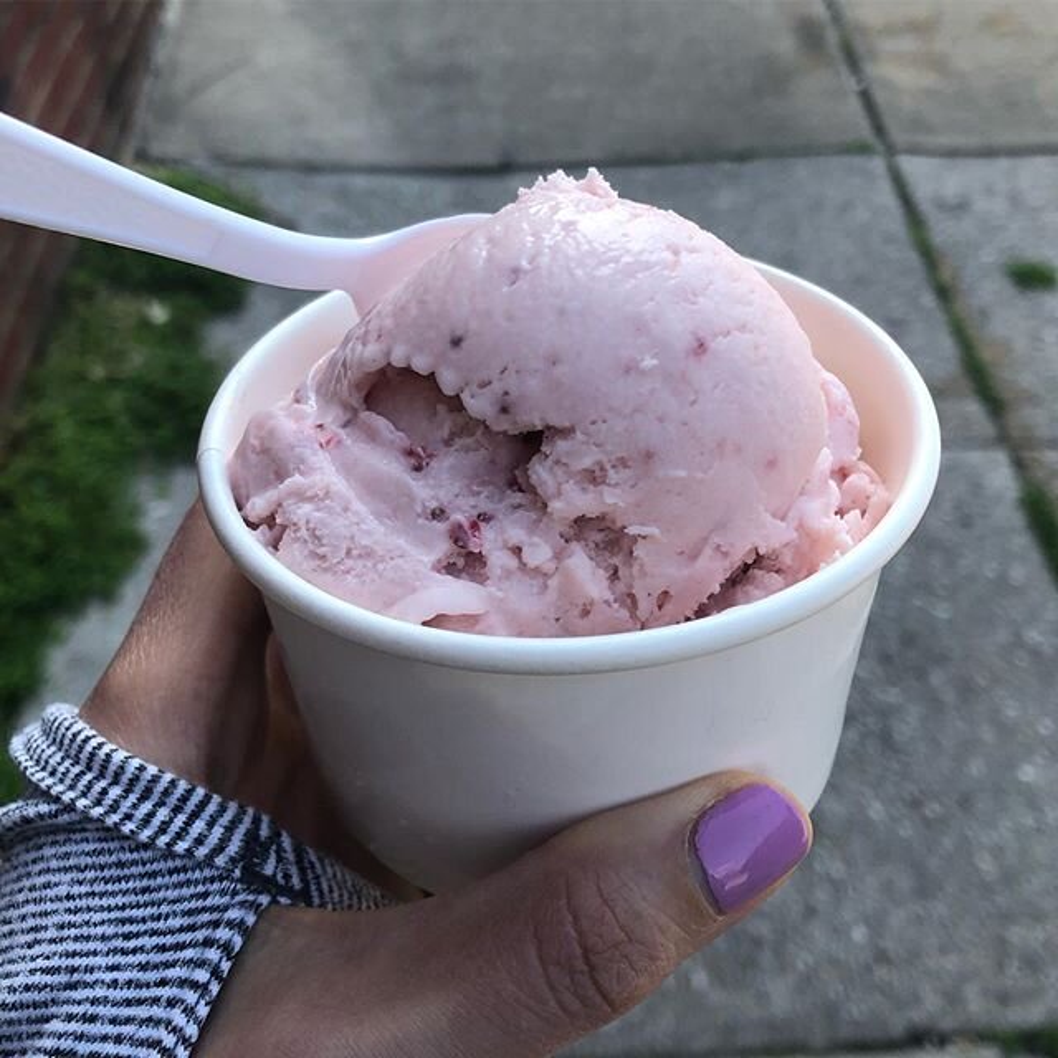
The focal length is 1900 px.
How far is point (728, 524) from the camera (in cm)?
24.0
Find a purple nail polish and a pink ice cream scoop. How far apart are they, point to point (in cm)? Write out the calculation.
Purple nail polish: pixel (749, 843), depth ≈ 23.8 cm
Pink ice cream scoop: pixel (564, 433), depth ≈ 24.0 cm
Gap in the image plane ≈ 5.6 cm
Depth gap = 24.0 − 23.8 = 0.2 cm
Distance = √(gap in the image plane² + depth gap²) = √(5.6² + 0.2²) = 5.6 cm
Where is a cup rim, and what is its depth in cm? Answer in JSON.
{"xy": [571, 648], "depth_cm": 22.1}
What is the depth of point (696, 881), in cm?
23.6
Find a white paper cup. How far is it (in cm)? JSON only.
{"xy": [571, 701], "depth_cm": 22.9}
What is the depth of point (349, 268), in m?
0.269
